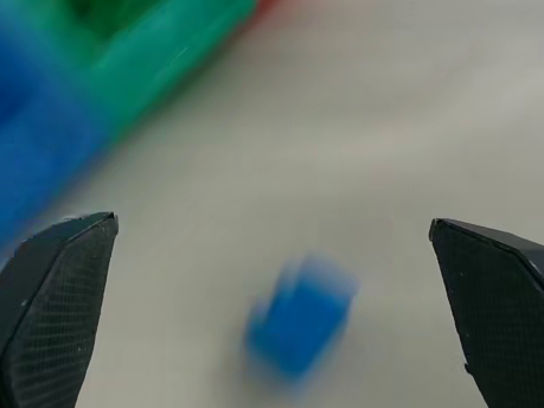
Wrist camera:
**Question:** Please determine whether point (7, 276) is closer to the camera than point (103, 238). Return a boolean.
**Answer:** true

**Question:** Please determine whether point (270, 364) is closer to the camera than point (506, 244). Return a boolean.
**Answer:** false

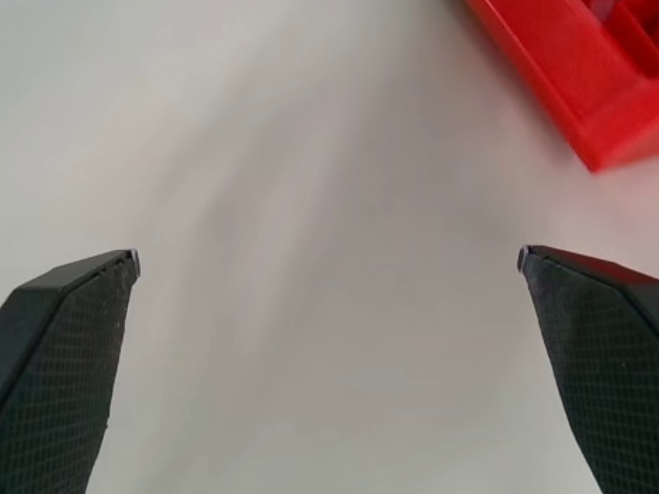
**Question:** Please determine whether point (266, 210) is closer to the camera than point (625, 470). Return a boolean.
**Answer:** false

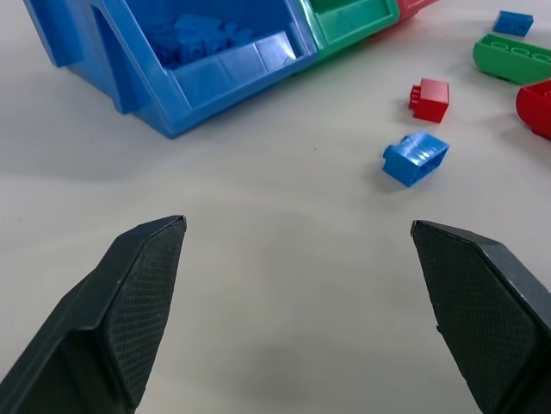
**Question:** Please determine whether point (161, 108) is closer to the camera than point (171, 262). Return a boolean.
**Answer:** false

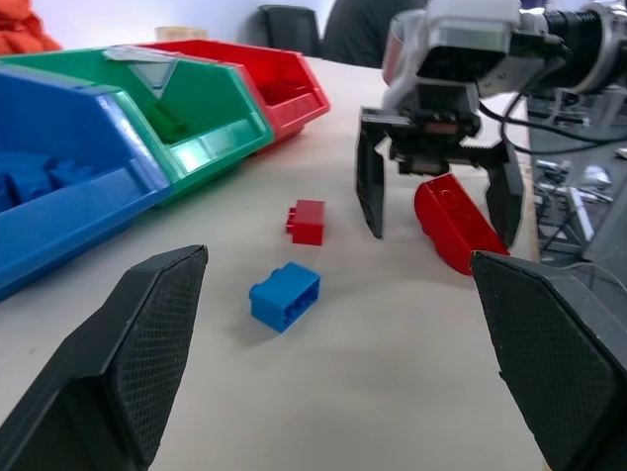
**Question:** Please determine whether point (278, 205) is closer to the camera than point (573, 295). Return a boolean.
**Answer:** false

